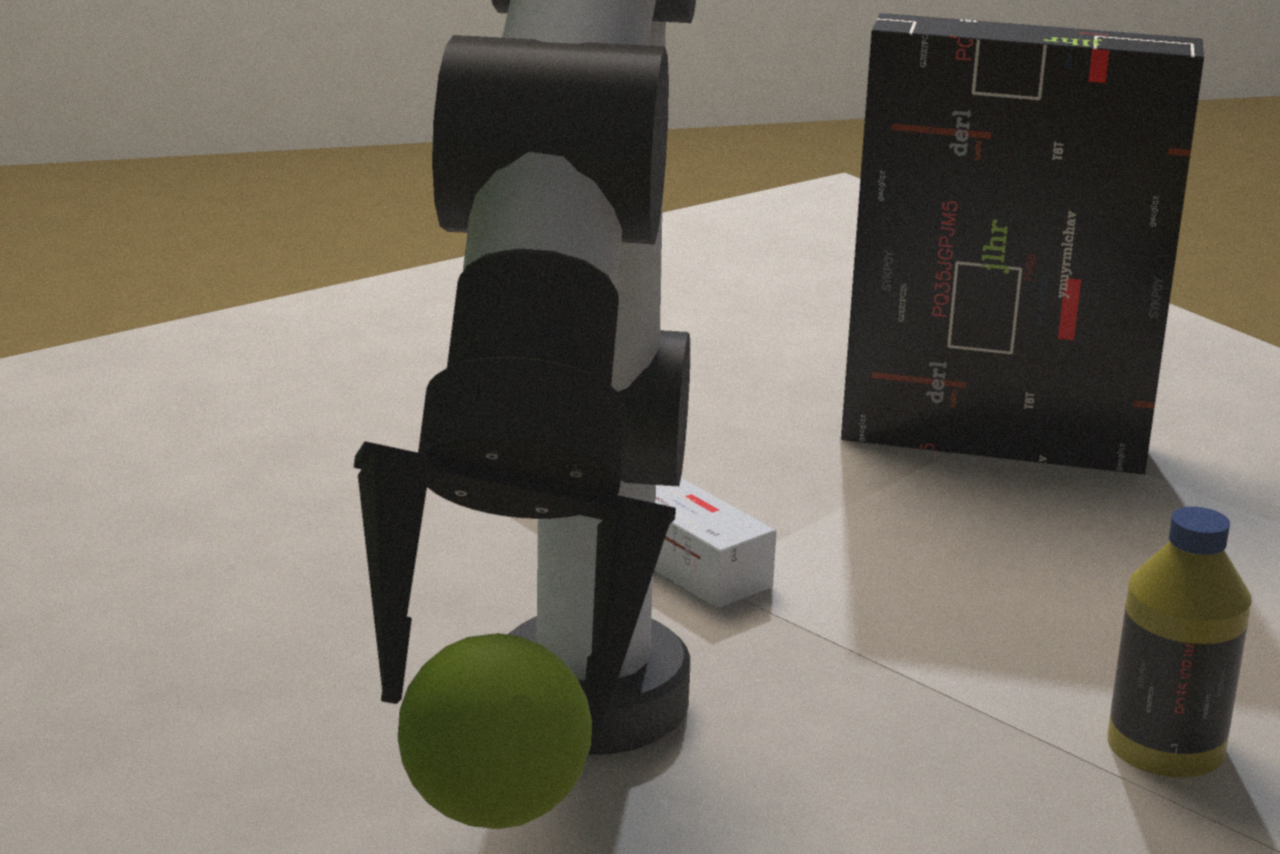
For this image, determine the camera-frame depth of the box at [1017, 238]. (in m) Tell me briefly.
I'd estimate 1.46 meters.
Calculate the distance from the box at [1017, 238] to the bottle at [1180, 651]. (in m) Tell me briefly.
Somewhere around 0.40 meters.
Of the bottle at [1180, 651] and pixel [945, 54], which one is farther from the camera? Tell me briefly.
Probably pixel [945, 54].
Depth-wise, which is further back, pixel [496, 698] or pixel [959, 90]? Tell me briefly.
Pixel [959, 90] lies farther out.
